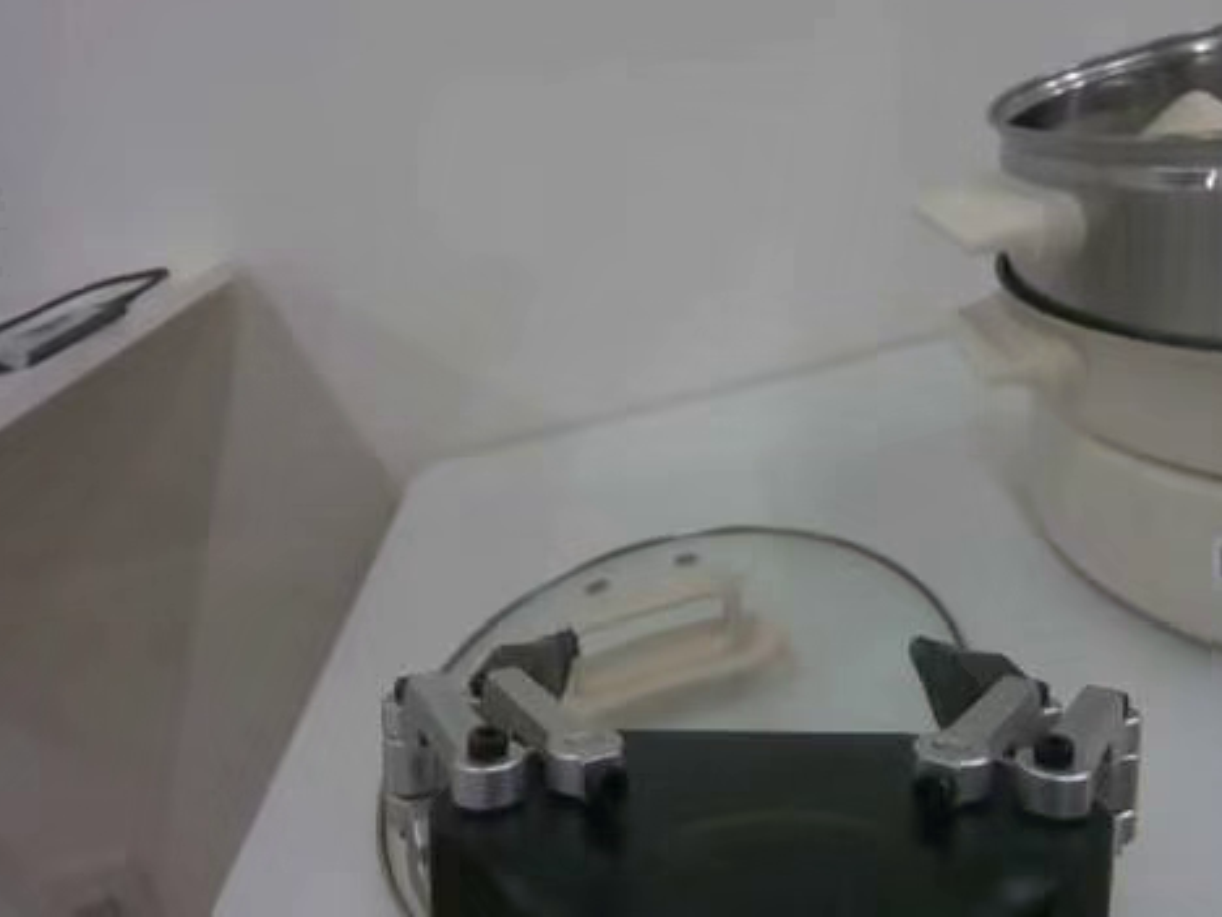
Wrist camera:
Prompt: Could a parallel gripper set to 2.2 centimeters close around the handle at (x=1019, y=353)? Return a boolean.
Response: false

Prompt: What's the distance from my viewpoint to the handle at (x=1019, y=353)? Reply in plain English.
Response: Its depth is about 37.0 centimeters.

